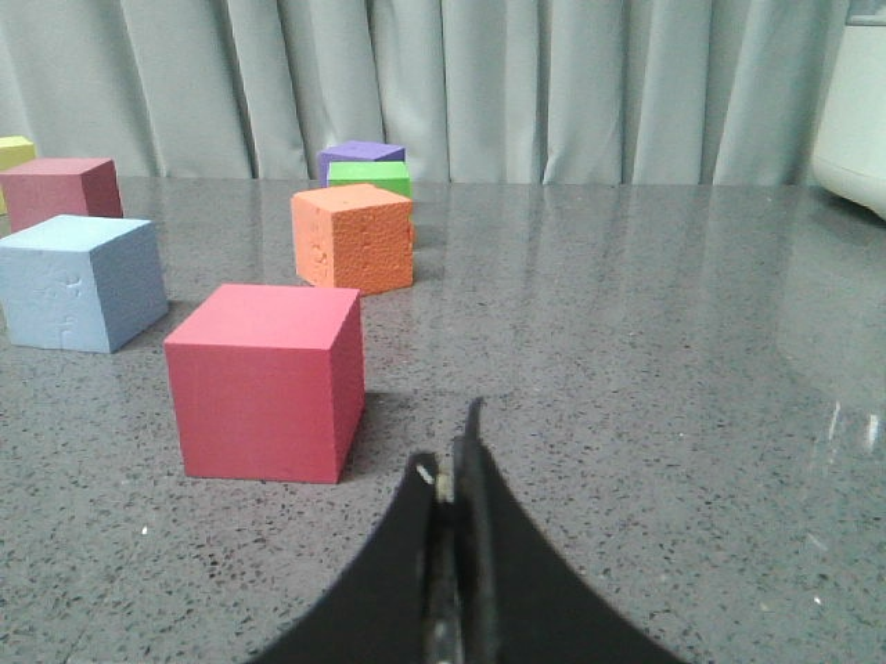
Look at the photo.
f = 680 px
(1) If you numbered the light blue block at pixel column 80, row 277 and the red cube at pixel column 266, row 358 from right to left, which would get number 1: the light blue block at pixel column 80, row 277 or the red cube at pixel column 266, row 358?
Solution: the red cube
(2) If the red cube at pixel column 266, row 358 drifted to the right in the image, would it gain clearance from the light blue block at pixel column 80, row 277?
Solution: yes
